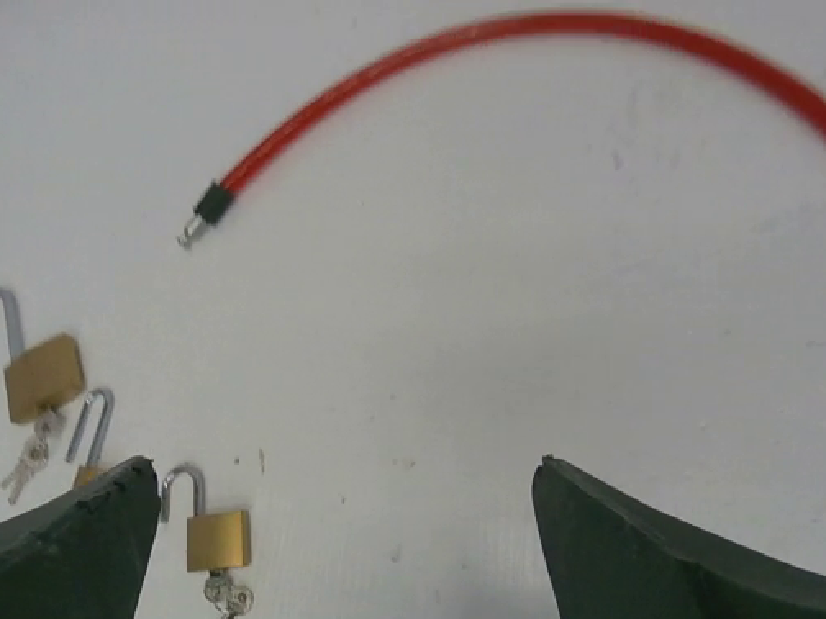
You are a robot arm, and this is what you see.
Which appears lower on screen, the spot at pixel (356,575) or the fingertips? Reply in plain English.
In the frame, the spot at pixel (356,575) appears lower than the fingertips.

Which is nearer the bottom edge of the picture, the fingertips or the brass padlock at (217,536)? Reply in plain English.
The brass padlock at (217,536) is nearer the bottom of the picture than the fingertips.

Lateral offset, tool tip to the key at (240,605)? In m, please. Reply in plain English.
Compared with the fingertips, the key at (240,605) sits off to the side by 0.061 m left.

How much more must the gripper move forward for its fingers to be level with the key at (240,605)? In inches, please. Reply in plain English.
In the pointing direction, the distance still to close between the jaws and the key at (240,605) is 2.1 in.

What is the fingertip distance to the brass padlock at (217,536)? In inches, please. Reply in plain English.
The straight-line distance between the gripper tips and the brass padlock at (217,536) is 9.0 in.

